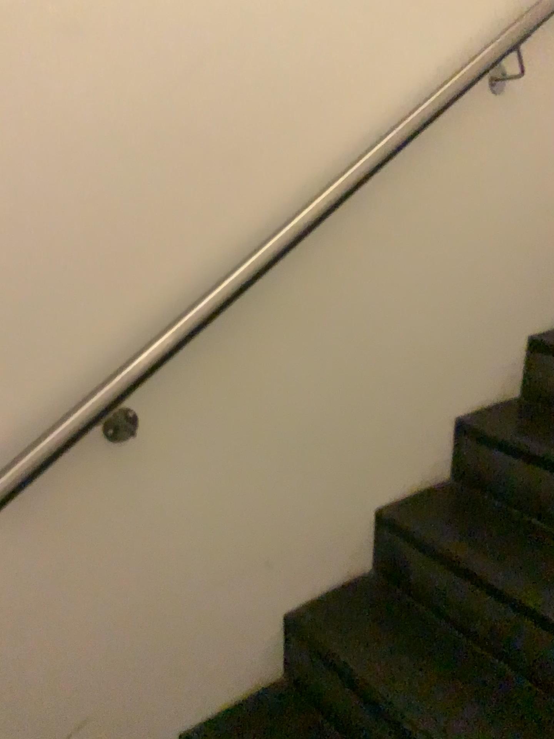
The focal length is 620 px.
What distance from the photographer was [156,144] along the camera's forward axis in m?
0.93

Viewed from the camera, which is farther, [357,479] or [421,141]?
[357,479]

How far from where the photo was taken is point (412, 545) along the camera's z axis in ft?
4.63

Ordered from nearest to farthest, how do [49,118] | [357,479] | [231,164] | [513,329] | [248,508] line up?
[49,118], [231,164], [248,508], [357,479], [513,329]

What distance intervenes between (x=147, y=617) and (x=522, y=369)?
3.65 feet

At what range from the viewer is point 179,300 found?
3.36ft

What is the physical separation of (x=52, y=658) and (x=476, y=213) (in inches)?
49.4

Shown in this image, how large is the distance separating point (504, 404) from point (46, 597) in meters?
1.22

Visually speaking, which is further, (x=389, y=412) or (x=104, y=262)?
(x=389, y=412)

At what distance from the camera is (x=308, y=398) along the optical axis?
4.13ft

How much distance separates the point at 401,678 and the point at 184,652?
1.39 ft

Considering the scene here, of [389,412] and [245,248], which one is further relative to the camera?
[389,412]

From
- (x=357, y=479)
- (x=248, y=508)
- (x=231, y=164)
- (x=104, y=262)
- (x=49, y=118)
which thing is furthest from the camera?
(x=357, y=479)

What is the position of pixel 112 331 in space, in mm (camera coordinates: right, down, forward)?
(-254, -46, 972)

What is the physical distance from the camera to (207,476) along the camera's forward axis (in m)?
1.15

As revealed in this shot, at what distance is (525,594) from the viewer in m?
1.20

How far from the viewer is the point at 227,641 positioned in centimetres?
130

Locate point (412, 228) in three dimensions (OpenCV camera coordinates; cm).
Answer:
(29, -28, 133)

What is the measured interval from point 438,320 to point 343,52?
64cm

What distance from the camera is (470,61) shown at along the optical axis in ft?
4.02

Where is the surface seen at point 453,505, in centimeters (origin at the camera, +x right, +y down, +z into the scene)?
(43, 35, 150)

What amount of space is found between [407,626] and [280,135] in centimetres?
103

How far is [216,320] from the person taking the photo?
1078 millimetres
